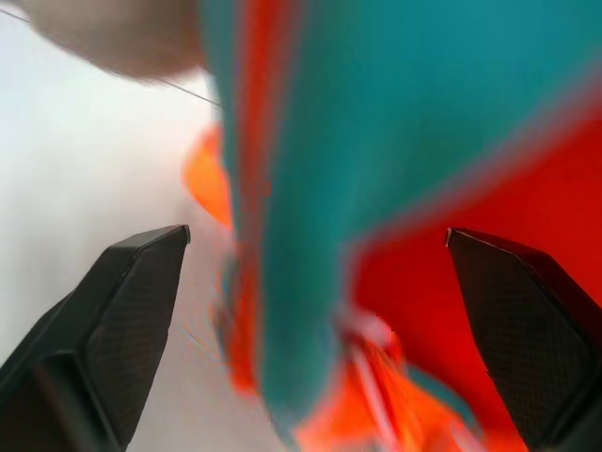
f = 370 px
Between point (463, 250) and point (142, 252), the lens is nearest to point (142, 252).
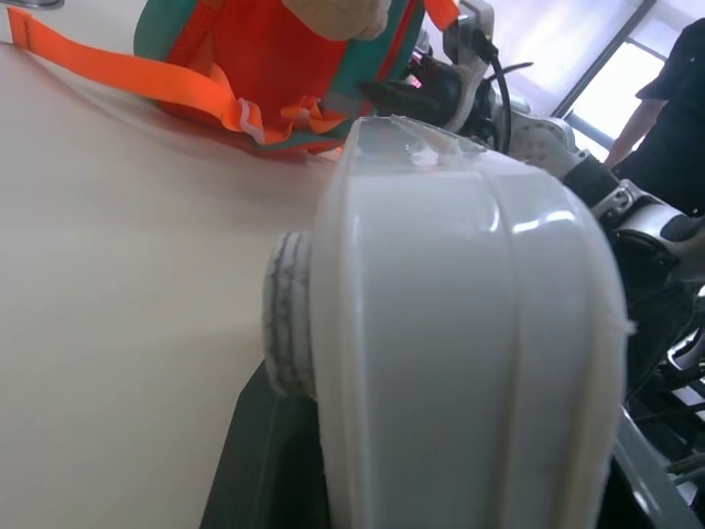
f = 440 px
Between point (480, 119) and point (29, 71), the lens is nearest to point (29, 71).
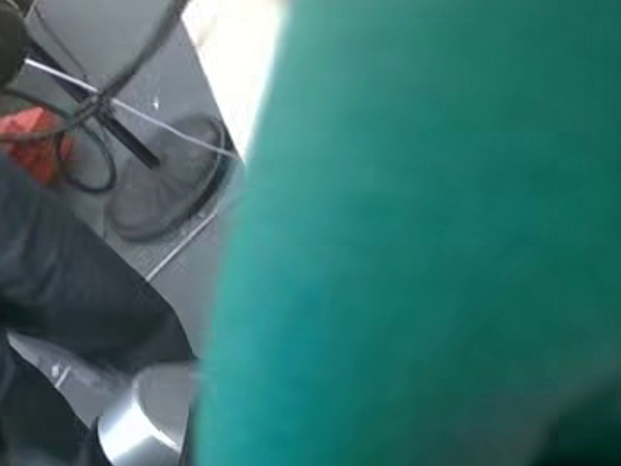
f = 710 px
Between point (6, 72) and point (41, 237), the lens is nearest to point (6, 72).
